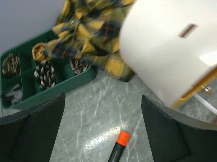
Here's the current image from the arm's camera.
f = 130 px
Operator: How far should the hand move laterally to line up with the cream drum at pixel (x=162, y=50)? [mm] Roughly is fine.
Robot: The horizontal offset in the image from the tool tip to the cream drum at pixel (x=162, y=50) is 91 mm to the right.
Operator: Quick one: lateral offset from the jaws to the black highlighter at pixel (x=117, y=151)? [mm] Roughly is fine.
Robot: For the fingers to line up with the black highlighter at pixel (x=117, y=151), the hand should shift 32 mm to the right.
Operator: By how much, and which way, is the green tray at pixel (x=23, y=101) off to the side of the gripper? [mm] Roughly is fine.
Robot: The arm's lateral step to align the jaws with the green tray at pixel (x=23, y=101) is 244 mm to the left.
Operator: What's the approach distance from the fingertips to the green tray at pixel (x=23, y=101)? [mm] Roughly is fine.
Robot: Along where the gripper points, the separation between its tips and the green tray at pixel (x=23, y=101) is 117 mm.
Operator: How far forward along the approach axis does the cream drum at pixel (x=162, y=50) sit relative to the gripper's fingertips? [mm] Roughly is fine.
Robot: Looking down the gripper's axis, the fingertips are behind the cream drum at pixel (x=162, y=50) by 89 mm.
